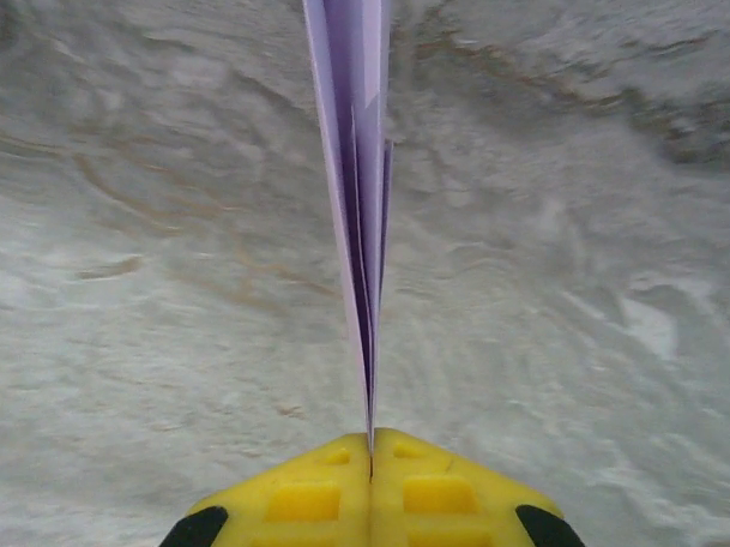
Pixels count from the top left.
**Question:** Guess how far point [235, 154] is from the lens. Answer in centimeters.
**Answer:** 20.1

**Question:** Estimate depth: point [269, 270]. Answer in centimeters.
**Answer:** 19.6

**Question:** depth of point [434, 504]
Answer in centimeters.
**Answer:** 7.2

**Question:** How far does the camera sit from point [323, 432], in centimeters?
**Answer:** 18.9

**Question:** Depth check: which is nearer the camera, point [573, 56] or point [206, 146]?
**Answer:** point [206, 146]

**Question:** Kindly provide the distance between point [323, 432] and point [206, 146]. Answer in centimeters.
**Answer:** 12.9

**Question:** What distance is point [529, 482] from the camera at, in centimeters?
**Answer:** 19.8

